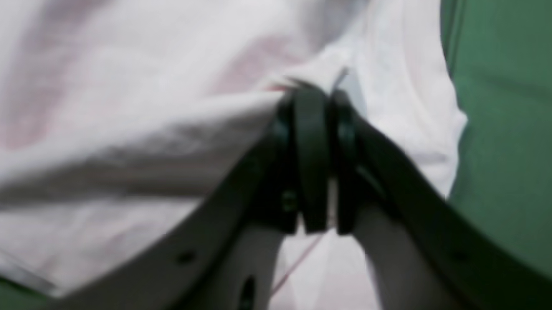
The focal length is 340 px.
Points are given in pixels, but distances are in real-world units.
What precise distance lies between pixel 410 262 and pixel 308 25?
0.541ft

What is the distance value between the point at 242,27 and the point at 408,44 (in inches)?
3.87

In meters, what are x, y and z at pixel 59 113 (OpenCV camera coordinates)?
(-0.119, -0.024, 0.209)

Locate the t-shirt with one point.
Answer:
(113,40)

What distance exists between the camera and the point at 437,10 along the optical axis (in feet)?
0.625

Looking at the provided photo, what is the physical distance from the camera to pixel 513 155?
0.182 metres

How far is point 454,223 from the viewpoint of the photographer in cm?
6.2

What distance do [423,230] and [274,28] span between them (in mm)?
165

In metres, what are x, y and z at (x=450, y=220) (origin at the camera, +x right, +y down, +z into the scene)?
(0.034, 0.013, 0.063)

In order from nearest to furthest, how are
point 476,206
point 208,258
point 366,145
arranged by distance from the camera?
point 208,258 < point 366,145 < point 476,206

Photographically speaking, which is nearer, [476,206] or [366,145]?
[366,145]

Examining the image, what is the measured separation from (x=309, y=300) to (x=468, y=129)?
133mm

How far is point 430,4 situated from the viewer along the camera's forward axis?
0.191m

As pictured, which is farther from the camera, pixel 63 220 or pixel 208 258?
pixel 63 220

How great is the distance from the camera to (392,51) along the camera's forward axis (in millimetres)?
191

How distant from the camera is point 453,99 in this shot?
0.186 meters

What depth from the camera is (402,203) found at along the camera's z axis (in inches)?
2.70

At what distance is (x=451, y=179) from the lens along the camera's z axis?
0.597 ft
